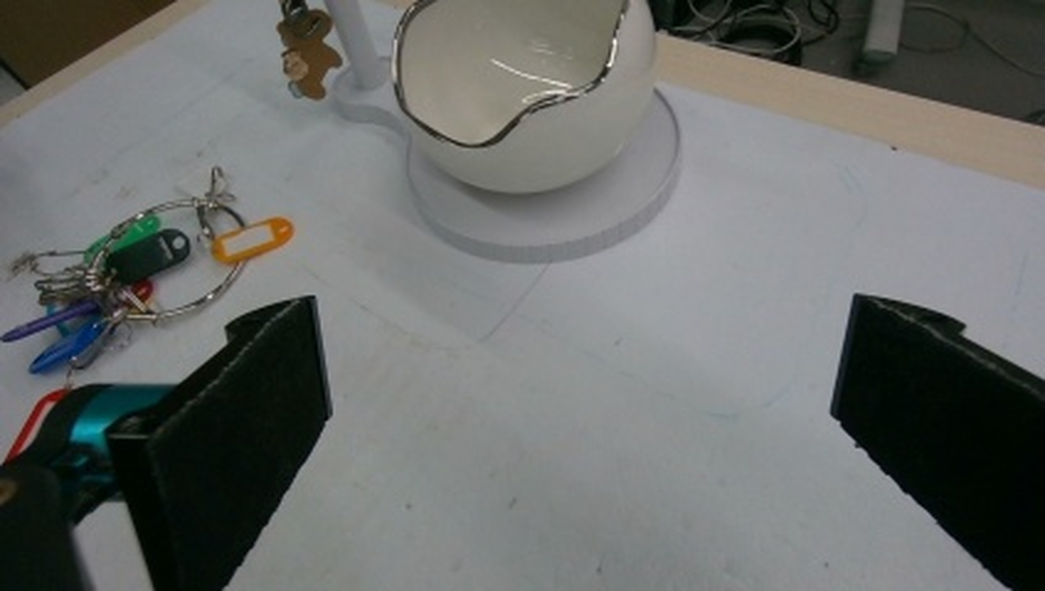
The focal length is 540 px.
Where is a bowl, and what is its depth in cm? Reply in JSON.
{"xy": [523, 72], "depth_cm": 32.2}
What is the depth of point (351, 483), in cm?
23.6
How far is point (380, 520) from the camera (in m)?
0.23
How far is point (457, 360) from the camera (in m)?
0.26
